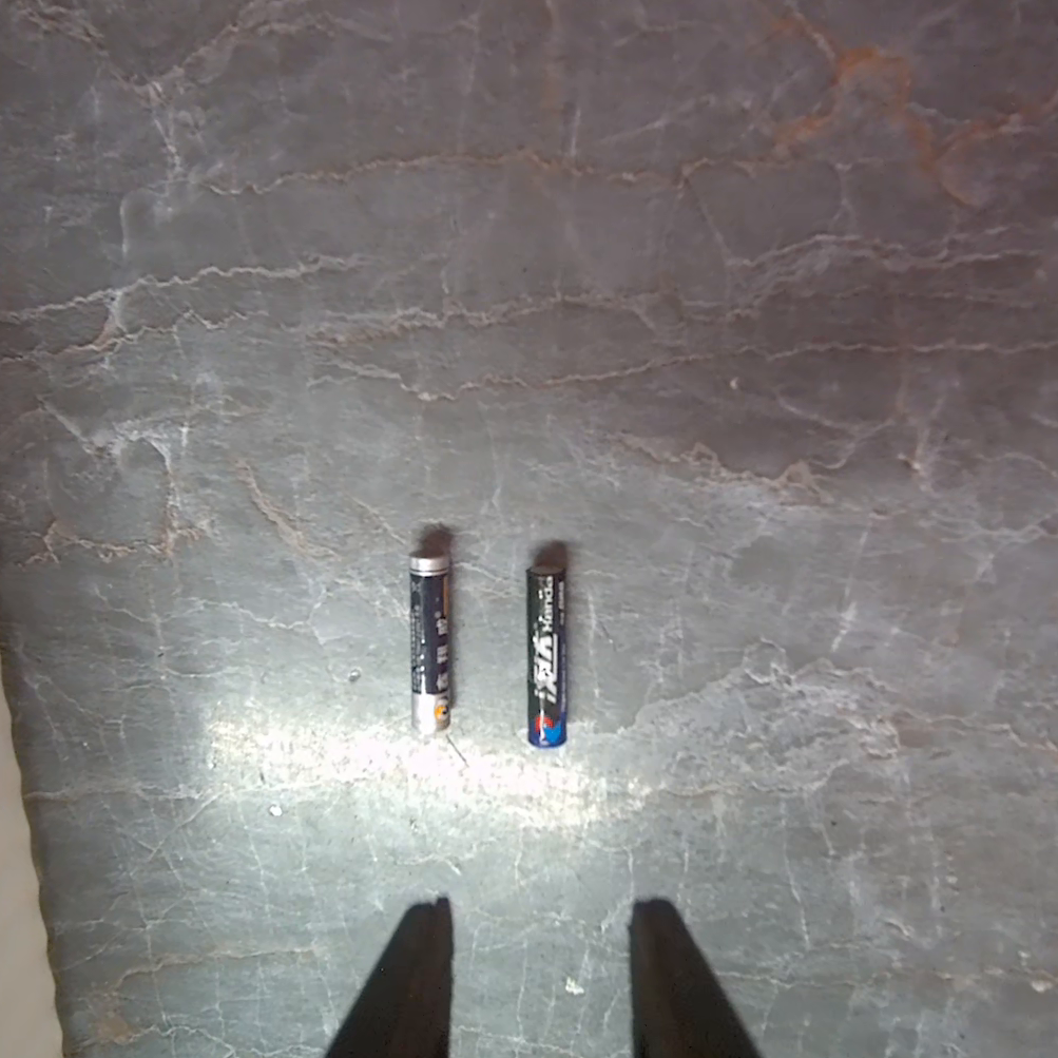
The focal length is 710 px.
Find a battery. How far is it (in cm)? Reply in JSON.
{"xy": [426, 565], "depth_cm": 17.0}
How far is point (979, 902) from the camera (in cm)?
19.1
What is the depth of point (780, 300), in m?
0.163
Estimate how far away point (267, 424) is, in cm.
17.3
